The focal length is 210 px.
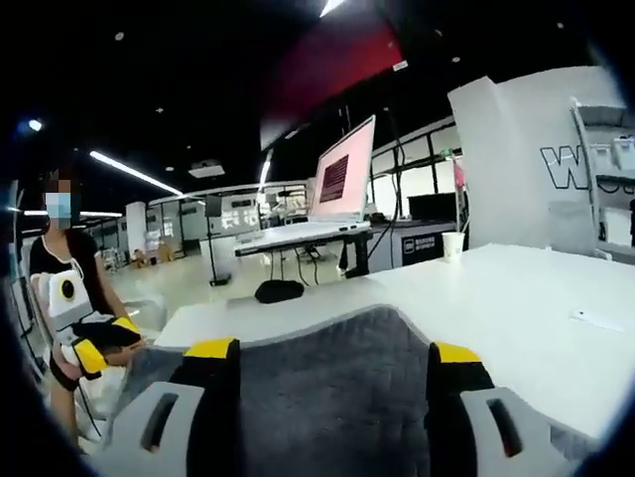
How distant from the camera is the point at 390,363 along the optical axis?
0.589 ft

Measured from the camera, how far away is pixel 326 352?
0.207 metres

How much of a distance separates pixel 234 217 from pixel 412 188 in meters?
4.448

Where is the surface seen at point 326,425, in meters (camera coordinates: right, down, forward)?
(-0.002, 0.130, 0.113)

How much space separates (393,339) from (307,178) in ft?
19.722

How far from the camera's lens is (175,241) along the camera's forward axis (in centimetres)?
486.0

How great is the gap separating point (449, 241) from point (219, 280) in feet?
11.006

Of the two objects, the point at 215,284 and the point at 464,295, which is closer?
the point at 464,295

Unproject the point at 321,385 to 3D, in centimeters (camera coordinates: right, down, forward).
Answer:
(-0.7, 12.3, 16.1)

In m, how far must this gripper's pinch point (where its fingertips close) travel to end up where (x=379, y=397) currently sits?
0.074

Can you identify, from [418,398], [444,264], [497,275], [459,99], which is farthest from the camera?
[459,99]

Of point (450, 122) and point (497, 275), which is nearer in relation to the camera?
point (497, 275)

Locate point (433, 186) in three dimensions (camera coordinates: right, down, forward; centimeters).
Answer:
(187.4, -113.9, 335.3)

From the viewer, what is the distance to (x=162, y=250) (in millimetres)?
4718

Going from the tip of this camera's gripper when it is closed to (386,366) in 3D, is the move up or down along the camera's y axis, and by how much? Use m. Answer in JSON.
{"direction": "down", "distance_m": 0.059}

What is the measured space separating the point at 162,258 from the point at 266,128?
6.308 m

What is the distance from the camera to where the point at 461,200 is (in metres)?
2.124

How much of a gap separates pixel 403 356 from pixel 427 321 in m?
0.094

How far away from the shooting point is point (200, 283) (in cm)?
306.4

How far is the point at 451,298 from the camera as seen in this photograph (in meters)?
0.311

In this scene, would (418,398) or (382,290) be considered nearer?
(418,398)

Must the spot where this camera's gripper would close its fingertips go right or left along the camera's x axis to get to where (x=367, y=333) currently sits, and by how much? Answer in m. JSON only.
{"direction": "right", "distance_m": 0.032}

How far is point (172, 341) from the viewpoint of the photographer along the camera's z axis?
220mm

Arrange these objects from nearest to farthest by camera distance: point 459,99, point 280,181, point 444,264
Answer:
point 444,264, point 459,99, point 280,181

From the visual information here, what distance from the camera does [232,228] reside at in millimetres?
5173

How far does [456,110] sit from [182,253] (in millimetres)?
6965

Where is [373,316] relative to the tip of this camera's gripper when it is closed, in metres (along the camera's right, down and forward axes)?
(0.040, 0.023, 0.105)
